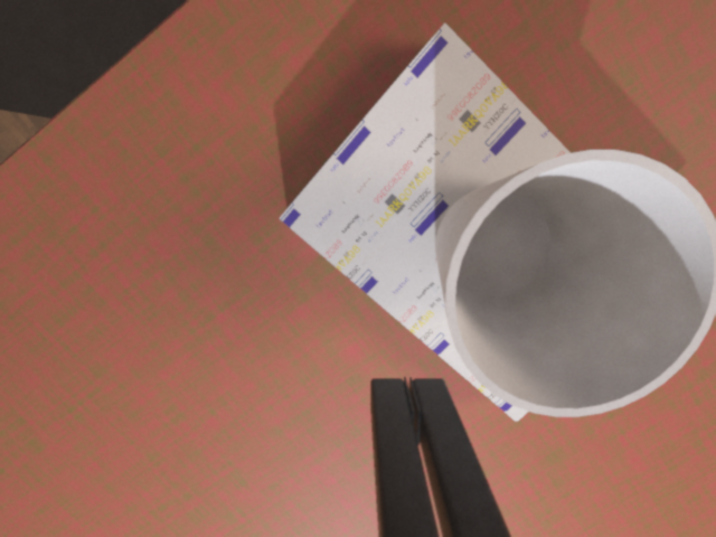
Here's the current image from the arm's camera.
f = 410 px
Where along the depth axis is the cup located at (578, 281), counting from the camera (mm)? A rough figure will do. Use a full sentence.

The cup located at (578, 281) lies at roughly 186 mm from the camera.

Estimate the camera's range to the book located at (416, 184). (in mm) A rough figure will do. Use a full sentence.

The book located at (416, 184) sits 206 mm from the camera.

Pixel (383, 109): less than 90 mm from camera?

no

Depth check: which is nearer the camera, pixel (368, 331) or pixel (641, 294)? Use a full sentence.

In the comparison between pixel (368, 331) and pixel (641, 294), the closer to the camera is pixel (641, 294).

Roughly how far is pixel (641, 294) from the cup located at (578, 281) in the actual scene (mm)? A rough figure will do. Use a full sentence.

Between pixel (641, 294) and the cup located at (578, 281), the distance is 33 mm.

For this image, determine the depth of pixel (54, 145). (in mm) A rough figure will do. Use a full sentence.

The distance between the lens and pixel (54, 145) is 227 mm.

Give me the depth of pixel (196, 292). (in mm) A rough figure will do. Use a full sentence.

In camera coordinates, pixel (196, 292) has a depth of 246 mm.

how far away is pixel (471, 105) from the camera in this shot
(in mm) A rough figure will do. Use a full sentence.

The image puts pixel (471, 105) at a depth of 198 mm.

